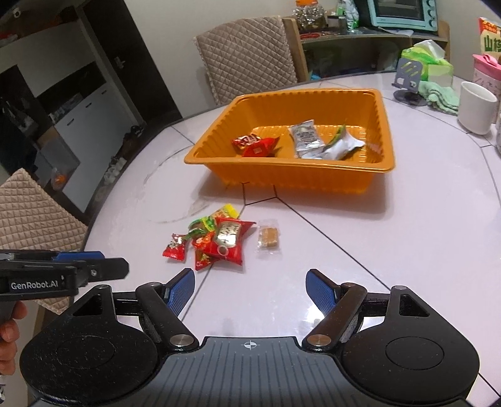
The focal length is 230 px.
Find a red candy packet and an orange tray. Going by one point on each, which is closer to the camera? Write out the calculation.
Red candy packet: at (225, 245), depth ≈ 25.6 cm
Orange tray: at (265, 115), depth ≈ 42.8 cm
Compare the depths: 25.6 < 42.8
Closer: red candy packet
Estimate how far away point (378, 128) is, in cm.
25.7
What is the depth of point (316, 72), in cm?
109.3
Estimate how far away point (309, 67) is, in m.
1.094
